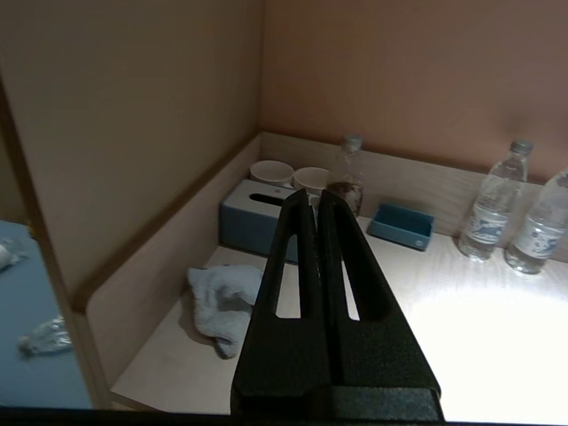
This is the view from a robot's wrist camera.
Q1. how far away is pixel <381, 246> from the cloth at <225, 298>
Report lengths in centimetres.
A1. ~34.0 centimetres

